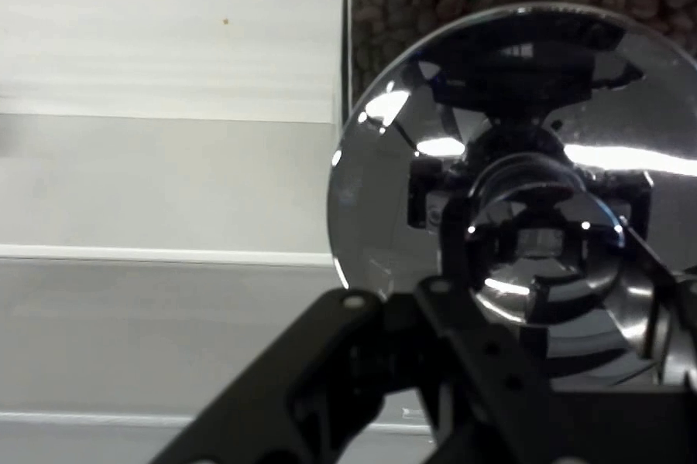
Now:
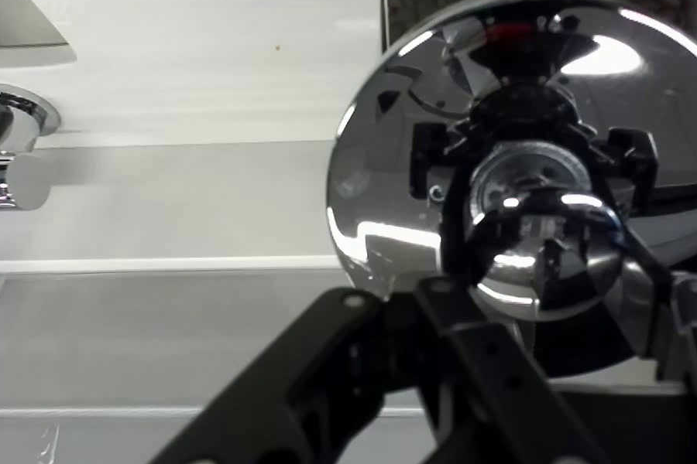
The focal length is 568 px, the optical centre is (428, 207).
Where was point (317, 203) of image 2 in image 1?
[273, 194]
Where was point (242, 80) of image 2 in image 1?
[185, 52]
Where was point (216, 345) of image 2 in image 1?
[152, 346]
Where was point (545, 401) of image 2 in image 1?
on the gripper
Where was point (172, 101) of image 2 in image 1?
[105, 71]
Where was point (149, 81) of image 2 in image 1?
[77, 48]
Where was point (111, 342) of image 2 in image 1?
[34, 339]
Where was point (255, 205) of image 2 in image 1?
[200, 191]
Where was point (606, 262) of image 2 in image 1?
moved
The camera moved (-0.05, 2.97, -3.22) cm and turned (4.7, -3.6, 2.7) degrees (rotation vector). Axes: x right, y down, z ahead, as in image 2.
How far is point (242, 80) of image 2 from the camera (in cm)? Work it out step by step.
Same point in image 1: (185, 52)
Lens distortion: small
Corrected for the turn = (185, 52) rotated by (-4.7, 3.6, -2.7) degrees = (224, 114)
Disparity in y = 114 - 80 = 34 px
Pixels from centre = 114 - 207 = -93 px
Depth = (focal length * move down - pixels from centre * move ahead) / disparity = (568 * 2.97 - (-93) * (-3.22)) / 34 = (1686.96 - 299.46) / 34 = 1387.5 / 34 = 40.8 cm
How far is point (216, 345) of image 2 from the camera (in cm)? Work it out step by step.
Same point in image 1: (152, 346)
Lens distortion: small
Corrected for the turn = (152, 346) rotated by (-4.7, 3.6, -2.7) degrees = (197, 404)
Disparity in y = 404 - 345 = 59 px
Pixels from centre = 404 - 207 = 197 px
Depth = (focal length * move down - pixels from centre * move ahead) / disparity = (568 * 2.97 - 197 * (-3.22)) / 59 = (1686.96 - (-634.34)) / 59 = 2321.3 / 59 = 39.3 cm
